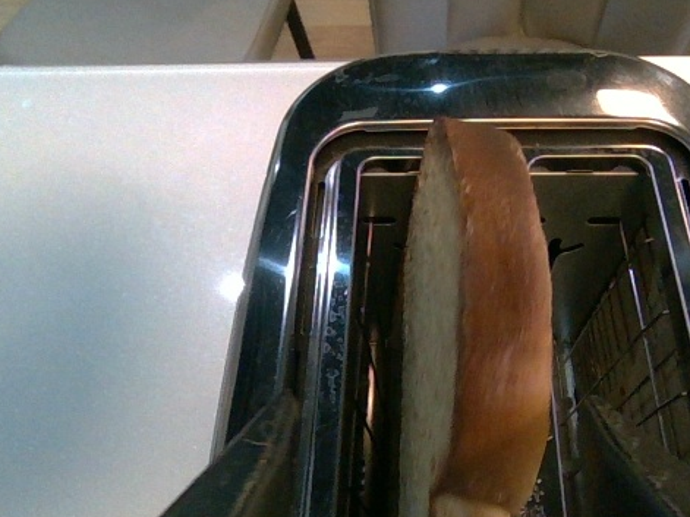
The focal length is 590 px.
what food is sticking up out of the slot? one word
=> bread
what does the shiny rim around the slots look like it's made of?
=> shiny metal
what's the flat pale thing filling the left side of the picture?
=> a white tabletop or counter
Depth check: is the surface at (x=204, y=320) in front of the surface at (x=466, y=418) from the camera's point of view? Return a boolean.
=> False
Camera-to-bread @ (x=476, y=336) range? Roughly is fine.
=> 10 cm.
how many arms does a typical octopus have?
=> a typical octopus has eight arms.
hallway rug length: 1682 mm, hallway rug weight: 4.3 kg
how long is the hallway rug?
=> the hallway rug is 1682 mm long.
